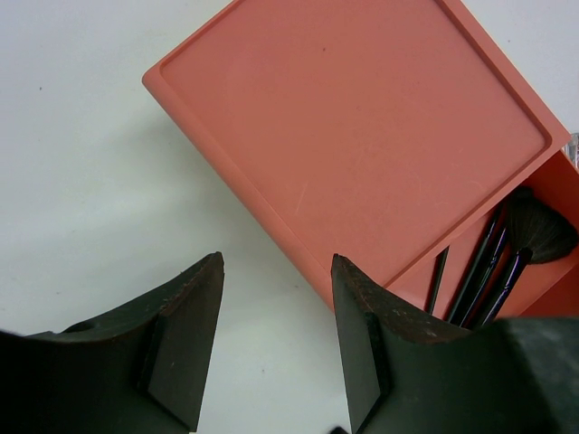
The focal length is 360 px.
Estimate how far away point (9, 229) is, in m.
0.352
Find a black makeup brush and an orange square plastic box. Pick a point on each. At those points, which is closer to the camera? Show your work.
Black makeup brush: at (541, 235), depth ≈ 28.3 cm
Orange square plastic box: at (371, 126), depth ≈ 21.9 cm
Compare the depths: 21.9 < 28.3
Closer to the camera: orange square plastic box
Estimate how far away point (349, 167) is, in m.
0.219
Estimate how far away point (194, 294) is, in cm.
10.9
